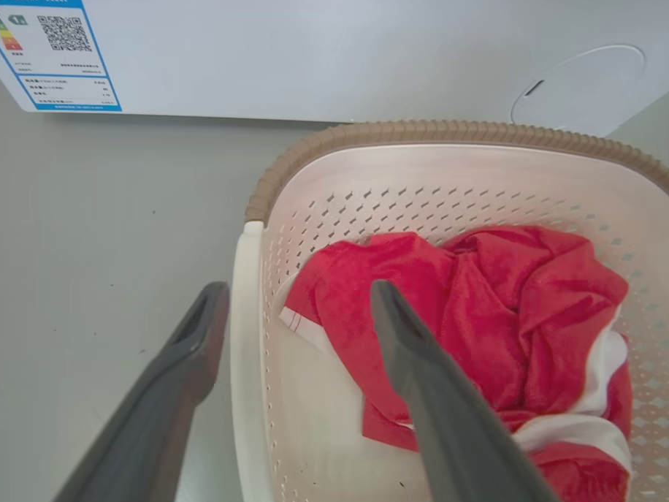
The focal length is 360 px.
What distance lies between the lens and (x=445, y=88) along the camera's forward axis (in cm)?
31.0

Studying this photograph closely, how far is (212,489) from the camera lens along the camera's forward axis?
0.244 m

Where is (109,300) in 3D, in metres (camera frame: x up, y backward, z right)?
(-0.039, -0.262, -0.174)

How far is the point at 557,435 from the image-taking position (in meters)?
0.218

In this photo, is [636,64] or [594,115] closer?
[636,64]

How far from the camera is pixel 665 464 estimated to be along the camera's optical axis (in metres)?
0.233

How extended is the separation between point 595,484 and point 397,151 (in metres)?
0.213

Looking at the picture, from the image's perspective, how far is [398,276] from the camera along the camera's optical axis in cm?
28.3

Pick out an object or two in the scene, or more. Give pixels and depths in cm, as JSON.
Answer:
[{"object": "blue energy label", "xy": [52, 47], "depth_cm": 22.0}, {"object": "white appliance", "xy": [315, 52], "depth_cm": 25.7}, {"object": "handle bar", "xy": [284, 175], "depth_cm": 16.8}]

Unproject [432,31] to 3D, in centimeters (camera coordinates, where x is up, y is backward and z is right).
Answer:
(15.7, -25.1, 7.0)

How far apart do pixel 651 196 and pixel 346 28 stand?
23.0cm

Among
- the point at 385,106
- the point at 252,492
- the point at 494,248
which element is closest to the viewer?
the point at 252,492

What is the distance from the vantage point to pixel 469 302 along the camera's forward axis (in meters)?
0.264

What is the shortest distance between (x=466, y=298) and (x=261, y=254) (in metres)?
0.170

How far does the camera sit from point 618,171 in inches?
9.37

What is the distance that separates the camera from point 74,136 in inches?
11.51

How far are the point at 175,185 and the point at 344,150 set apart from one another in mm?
186

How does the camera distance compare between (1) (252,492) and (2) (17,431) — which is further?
(2) (17,431)
